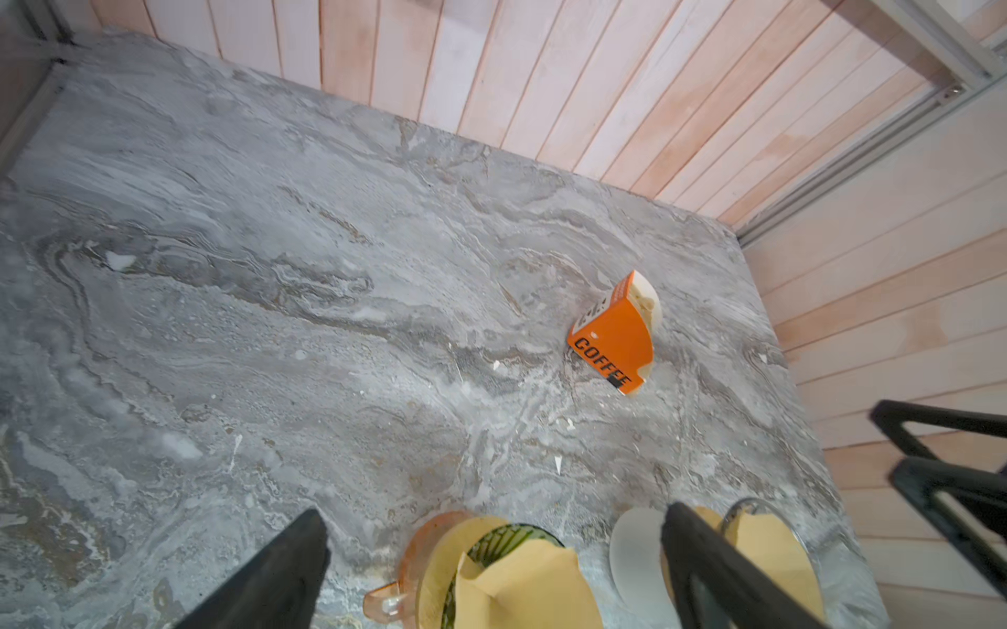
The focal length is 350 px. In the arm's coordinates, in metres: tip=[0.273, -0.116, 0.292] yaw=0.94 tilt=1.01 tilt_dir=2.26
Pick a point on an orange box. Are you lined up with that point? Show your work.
Orange box: at (610, 335)
Spot straight below the gripper: (378, 529)
Offset right in the image ≈ 0.249 m
Offset up in the image ≈ 0.198 m
Image right, in the arm's axes = (cos(yaw), sin(yaw)) = (cos(0.94), sin(0.94)) = (0.590, 0.808)
Image up, in the arm's axes = (-sin(yaw), cos(yaw)) = (-0.808, 0.590)
Move = offset right × image right + offset up × image up = 0.249 × (0.590, 0.808) + 0.198 × (-0.808, 0.590) = (-0.013, 0.318) m
Target = tip + move = (0.273, -0.116) + (-0.013, 0.318) = (0.260, 0.202) m
Length of the move = √((-0.013)² + 0.318²) = 0.318 m
Lined up (within 0.02 m)? 0.318 ≥ 0.02, so no
